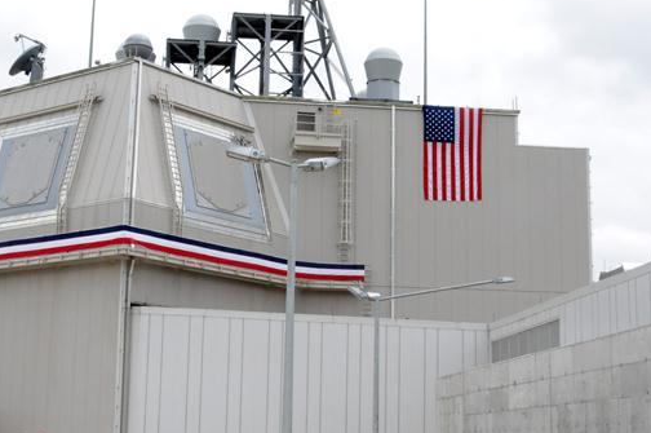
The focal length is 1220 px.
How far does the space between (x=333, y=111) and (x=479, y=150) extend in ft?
22.5

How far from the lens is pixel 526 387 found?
3512 centimetres

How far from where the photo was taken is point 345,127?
2114 inches

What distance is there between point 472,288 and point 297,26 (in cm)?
1655

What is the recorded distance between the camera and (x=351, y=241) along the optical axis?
2068 inches

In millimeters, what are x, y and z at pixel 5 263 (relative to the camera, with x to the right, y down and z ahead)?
(-12223, 1773, 46606)

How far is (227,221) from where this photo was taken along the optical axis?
4857 cm

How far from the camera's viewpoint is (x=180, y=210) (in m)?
46.7

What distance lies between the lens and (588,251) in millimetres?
54915

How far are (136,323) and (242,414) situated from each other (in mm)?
5135

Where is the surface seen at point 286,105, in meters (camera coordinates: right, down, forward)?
(-1.76, -4.96, 54.19)

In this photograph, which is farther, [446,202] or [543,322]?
[446,202]

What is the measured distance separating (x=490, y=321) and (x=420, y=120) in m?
9.45

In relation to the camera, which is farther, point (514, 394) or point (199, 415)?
point (199, 415)

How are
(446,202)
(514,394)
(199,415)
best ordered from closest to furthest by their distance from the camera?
1. (514,394)
2. (199,415)
3. (446,202)

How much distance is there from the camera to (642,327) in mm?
27694

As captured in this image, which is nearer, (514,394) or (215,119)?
(514,394)

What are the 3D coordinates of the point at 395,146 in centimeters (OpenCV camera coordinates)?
(313, -311, 5408)

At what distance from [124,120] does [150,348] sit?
30.4ft

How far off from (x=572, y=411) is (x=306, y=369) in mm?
16181

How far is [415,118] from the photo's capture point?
54.7m

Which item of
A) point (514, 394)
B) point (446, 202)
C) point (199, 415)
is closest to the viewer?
point (514, 394)

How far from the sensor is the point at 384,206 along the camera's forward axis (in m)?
53.4
